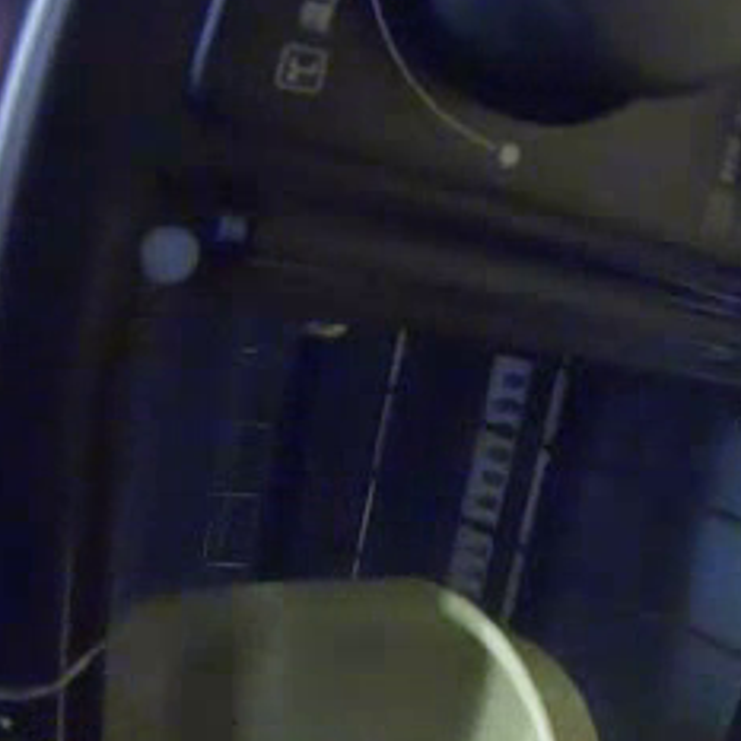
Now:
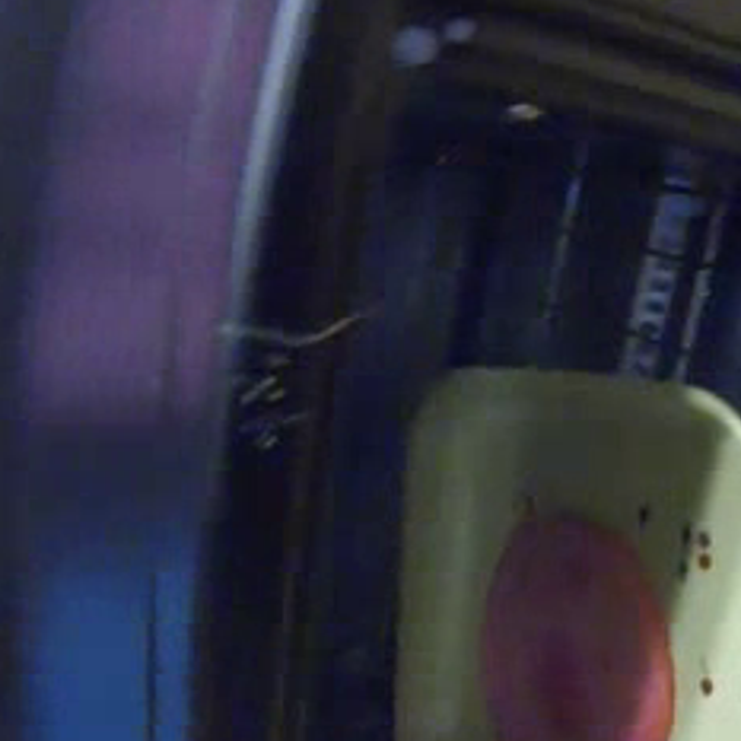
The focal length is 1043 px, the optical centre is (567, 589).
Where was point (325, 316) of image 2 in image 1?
[63, 653]
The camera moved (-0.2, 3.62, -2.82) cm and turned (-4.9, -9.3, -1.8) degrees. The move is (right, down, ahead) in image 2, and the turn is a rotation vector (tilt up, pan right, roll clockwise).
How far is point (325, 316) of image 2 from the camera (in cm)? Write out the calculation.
Same point in image 1: (63, 653)
Lens distortion: too large to triangulate
Depth by eye ≈ 12.1 cm
